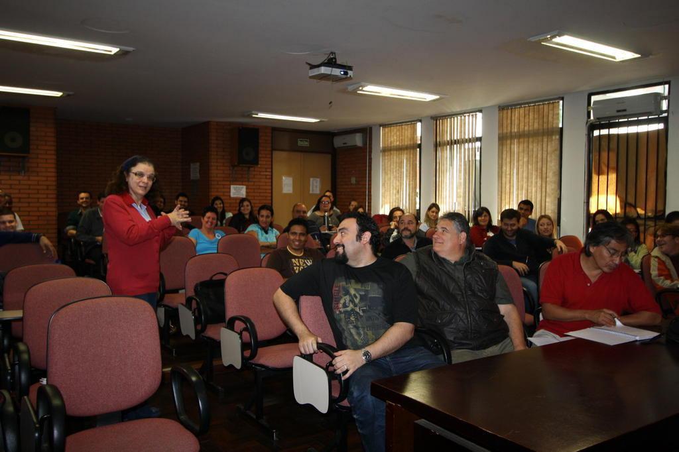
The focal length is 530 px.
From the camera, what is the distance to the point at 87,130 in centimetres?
1122

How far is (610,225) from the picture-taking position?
3004 mm

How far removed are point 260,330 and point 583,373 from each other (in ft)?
6.93

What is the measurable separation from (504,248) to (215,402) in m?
3.25

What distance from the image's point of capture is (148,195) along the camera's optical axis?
3.24 m

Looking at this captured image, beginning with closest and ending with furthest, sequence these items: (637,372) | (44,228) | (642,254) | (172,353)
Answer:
(637,372) < (172,353) < (642,254) < (44,228)

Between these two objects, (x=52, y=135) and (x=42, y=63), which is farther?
(x=52, y=135)

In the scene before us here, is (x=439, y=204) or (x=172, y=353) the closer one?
(x=172, y=353)

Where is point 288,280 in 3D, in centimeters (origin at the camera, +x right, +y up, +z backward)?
(-28, -30, -284)

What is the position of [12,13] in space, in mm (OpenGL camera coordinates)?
(-2831, 1842, -4570)

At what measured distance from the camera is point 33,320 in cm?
279

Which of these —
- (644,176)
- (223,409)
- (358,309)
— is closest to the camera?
(358,309)

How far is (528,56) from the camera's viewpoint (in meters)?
5.88

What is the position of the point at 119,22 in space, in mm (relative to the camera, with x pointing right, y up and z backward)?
(-2009, 1852, -4805)

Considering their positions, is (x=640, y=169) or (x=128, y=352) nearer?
(x=128, y=352)

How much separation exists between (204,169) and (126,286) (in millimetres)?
8676

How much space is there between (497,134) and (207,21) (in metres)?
5.95

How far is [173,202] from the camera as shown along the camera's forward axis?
1230cm

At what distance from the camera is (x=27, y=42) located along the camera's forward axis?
537cm

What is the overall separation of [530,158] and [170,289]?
624cm

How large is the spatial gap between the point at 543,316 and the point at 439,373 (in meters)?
1.57

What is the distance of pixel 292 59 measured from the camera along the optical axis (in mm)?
6070

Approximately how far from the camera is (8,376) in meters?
2.64
